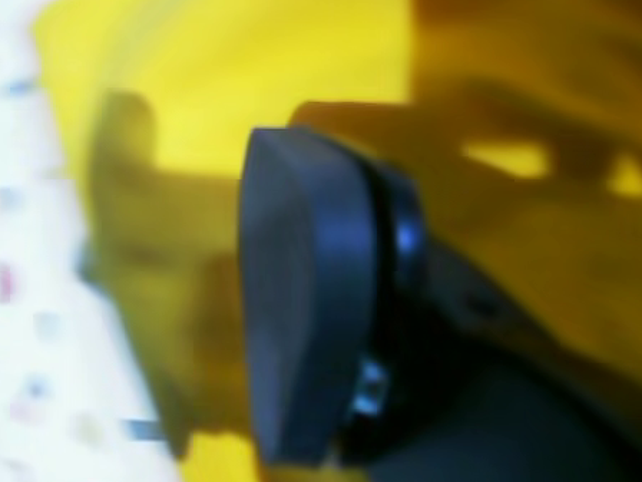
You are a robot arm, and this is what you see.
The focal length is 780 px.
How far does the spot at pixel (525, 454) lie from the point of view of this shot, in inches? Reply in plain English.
It's 3.0 inches away.

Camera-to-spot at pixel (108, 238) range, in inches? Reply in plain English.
Looks like 7.9 inches.

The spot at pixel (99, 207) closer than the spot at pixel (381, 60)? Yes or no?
No

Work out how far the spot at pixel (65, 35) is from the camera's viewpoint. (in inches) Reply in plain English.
About 8.1 inches.

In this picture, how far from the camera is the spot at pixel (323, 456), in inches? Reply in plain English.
Around 3.6 inches.

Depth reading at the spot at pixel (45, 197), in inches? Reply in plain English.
Somewhere near 8.3 inches.

